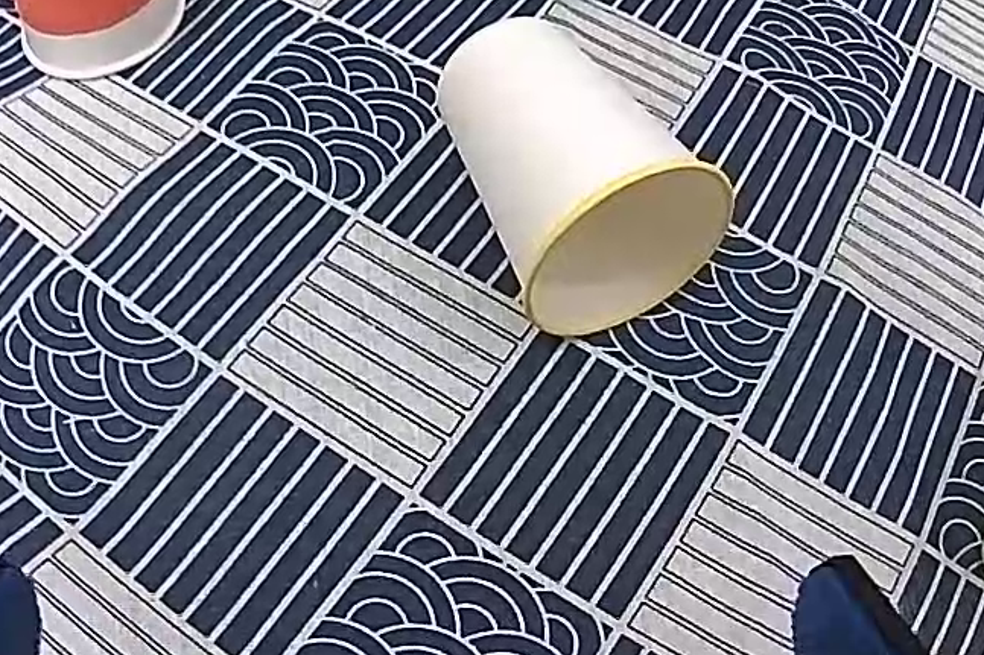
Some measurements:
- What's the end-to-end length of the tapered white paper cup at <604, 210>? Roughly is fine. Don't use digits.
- One hundred seven millimetres
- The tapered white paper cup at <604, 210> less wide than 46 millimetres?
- No
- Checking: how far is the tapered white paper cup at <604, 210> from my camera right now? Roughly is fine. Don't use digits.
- Two hundred seventy millimetres
